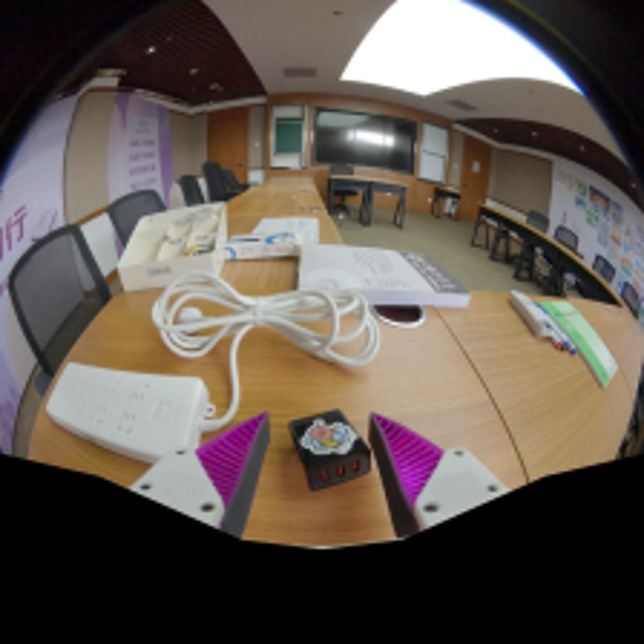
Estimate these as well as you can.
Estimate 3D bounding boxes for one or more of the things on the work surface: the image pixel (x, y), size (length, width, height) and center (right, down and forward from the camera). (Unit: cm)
black usb charger: [332, 452]; [5.3, 4.4, 3.8]; [0.4, 9.6, 16.8] cm

